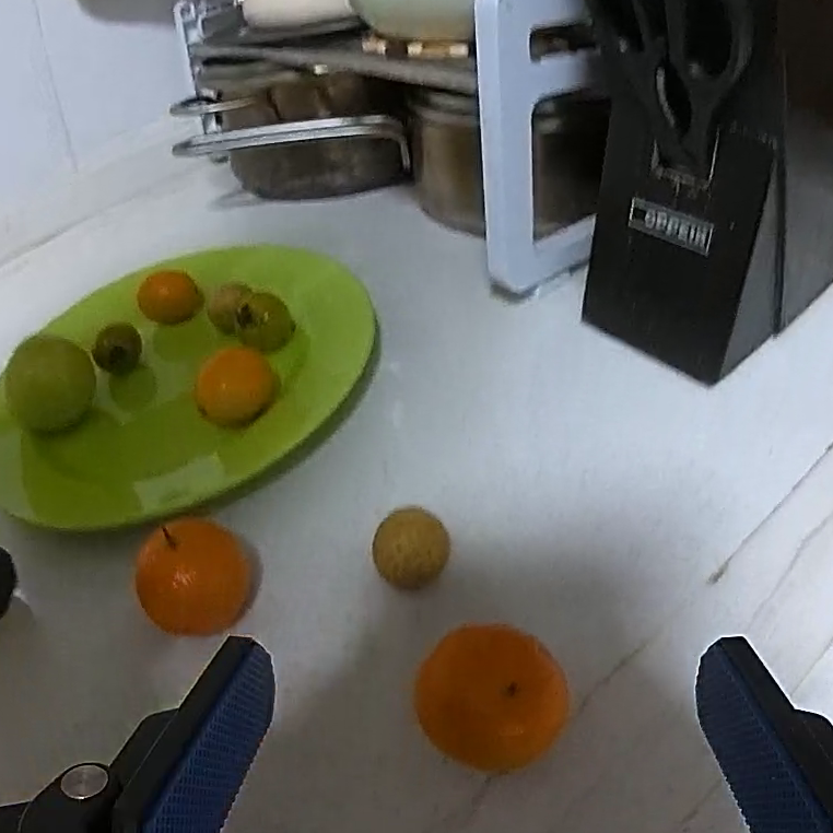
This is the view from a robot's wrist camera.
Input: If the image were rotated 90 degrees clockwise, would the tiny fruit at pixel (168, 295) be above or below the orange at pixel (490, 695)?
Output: above
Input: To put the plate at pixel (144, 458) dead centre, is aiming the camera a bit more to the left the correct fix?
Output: yes
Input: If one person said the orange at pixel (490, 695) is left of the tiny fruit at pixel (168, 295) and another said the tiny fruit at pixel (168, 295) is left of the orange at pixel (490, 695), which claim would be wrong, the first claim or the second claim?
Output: the first claim
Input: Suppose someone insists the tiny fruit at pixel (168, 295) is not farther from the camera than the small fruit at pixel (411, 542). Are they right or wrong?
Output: wrong
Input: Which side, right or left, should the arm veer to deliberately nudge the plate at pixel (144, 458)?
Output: left
